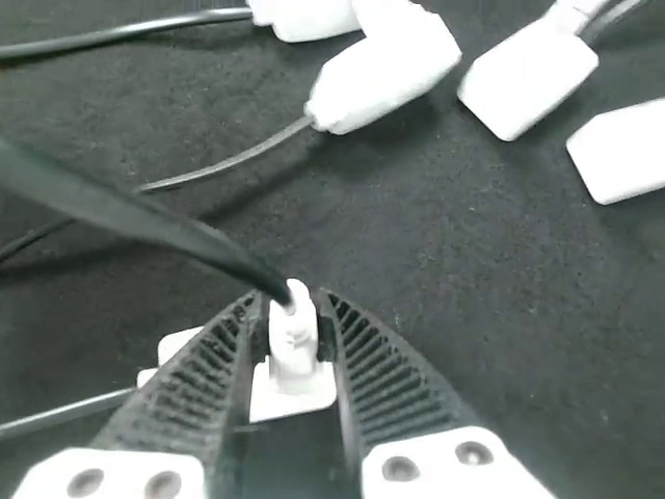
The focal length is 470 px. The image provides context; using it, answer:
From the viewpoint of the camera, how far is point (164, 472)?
0.072 metres

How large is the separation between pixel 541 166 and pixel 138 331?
6.33 inches

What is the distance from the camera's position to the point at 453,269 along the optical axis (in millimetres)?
170

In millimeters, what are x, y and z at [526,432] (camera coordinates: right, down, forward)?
(66, 63, 156)

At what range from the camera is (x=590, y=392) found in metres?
0.162

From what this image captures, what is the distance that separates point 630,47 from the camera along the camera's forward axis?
21.1cm

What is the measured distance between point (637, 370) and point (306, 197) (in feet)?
0.433

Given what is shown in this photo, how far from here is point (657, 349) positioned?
16.9 cm

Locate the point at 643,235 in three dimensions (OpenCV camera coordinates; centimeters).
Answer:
(12.2, -0.3, 18.2)

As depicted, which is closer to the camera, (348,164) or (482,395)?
(482,395)

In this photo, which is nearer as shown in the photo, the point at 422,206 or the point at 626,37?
the point at 422,206

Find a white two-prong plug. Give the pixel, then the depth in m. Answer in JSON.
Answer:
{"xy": [291, 348], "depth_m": 0.117}

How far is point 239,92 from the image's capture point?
0.184m

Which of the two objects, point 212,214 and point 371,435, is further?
point 212,214

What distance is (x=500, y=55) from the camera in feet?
0.581

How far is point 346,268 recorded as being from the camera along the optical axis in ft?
0.546

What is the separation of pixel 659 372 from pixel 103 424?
0.187 meters

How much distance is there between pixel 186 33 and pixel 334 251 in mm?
106
